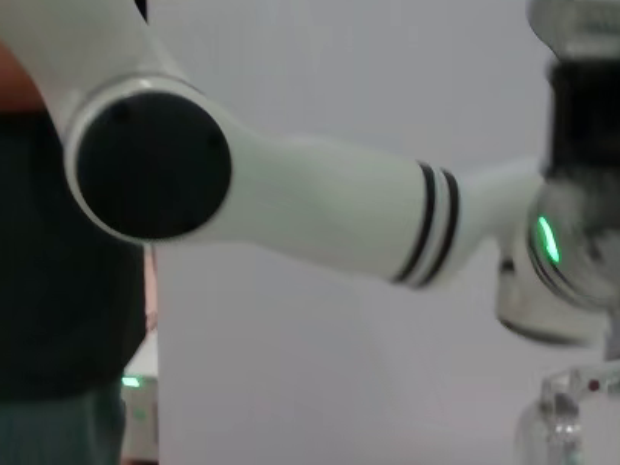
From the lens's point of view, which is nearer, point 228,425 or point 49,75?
point 49,75

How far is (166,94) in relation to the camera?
13.57 inches

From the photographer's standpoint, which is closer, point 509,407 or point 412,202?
point 412,202

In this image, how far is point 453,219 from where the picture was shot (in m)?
0.403

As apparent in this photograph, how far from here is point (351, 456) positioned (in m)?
0.763

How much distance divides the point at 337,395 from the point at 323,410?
0.059ft

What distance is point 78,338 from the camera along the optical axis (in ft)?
2.997

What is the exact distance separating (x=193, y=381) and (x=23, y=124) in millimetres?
261

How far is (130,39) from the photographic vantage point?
0.353 metres

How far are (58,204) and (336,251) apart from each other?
1.663 feet

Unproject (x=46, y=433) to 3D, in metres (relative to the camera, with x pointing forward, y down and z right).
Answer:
(0.923, 0.193, -0.252)

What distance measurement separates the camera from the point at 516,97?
66.0cm

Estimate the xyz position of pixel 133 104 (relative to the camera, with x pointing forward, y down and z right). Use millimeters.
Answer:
(342, -47, -64)

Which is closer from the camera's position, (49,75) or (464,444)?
(49,75)

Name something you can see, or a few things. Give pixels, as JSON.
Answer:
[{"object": "clear glasses", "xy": [553, 464]}]

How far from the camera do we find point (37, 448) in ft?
3.020

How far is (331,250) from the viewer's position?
39.8cm

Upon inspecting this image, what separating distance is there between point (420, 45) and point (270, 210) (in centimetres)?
33.0
